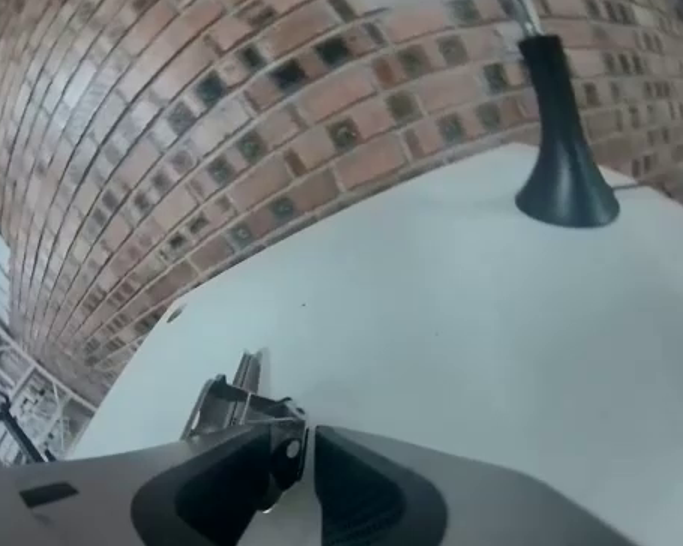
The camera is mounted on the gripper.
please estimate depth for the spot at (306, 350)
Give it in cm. approximately 15.6 centimetres
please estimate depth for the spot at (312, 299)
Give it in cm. approximately 20.8 centimetres
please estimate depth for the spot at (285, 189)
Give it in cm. approximately 37.6 centimetres
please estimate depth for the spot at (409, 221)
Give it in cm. approximately 25.0 centimetres
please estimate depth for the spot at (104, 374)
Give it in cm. approximately 70.2 centimetres
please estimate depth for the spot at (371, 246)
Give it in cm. approximately 23.9 centimetres
